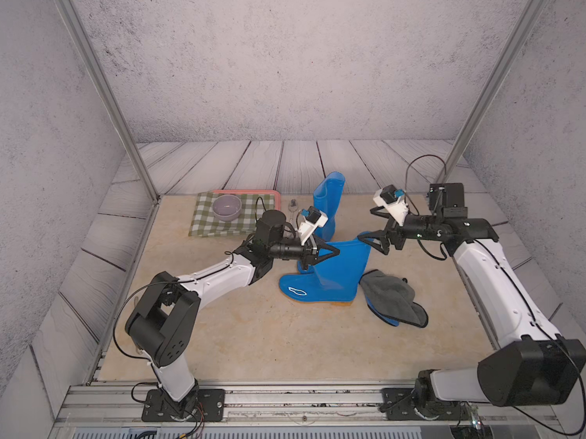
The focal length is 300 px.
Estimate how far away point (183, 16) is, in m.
0.785
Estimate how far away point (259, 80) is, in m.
0.920
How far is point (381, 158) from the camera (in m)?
1.143
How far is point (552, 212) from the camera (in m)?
0.729
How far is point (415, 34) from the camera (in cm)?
81.7
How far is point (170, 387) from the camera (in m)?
0.586
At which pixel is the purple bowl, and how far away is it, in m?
(224, 208), 1.142 m
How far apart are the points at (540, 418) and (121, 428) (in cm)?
102.8
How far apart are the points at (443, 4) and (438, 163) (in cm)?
55.6
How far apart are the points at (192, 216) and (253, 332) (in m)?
0.519
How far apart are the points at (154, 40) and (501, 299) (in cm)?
99.8
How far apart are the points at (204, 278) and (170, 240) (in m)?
0.614
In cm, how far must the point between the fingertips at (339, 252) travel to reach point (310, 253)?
9.7
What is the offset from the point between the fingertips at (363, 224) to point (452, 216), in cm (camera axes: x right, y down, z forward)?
13.6, -1.9, -15.6
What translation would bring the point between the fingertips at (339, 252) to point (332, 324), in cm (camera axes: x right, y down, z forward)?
0.7, 23.0, 12.7
